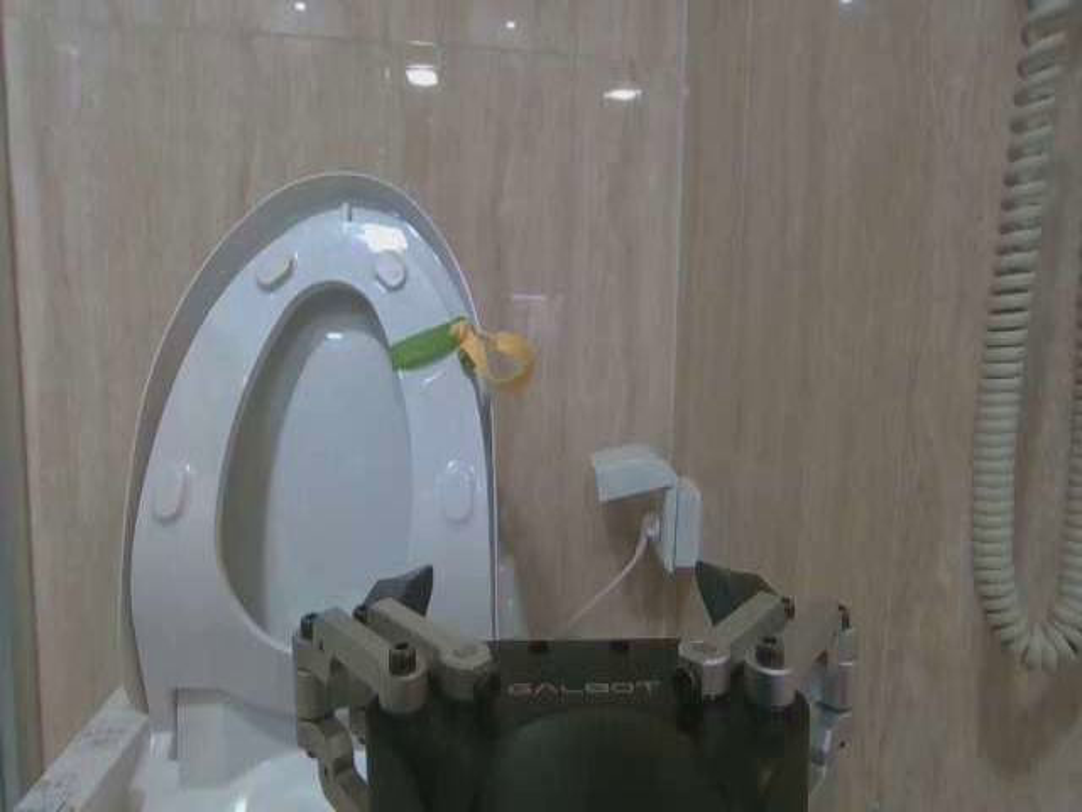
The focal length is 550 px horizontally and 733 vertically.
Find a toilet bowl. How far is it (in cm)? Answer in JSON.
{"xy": [306, 472], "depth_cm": 65.6}
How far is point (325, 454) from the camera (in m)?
0.659
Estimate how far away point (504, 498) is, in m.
0.992
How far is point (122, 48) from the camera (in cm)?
87.4
